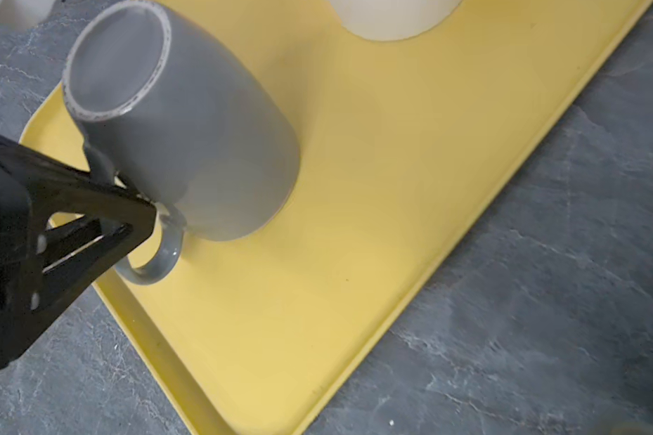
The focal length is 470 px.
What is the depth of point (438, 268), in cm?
21.6
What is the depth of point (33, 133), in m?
0.335
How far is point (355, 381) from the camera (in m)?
0.215
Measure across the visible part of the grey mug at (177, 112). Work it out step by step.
Actual span ≈ 11.4 cm
Edge pixels: (142, 0), (219, 241)
Span in pixels = √((219 − 142)² + (241 − 0)²) = 253 px
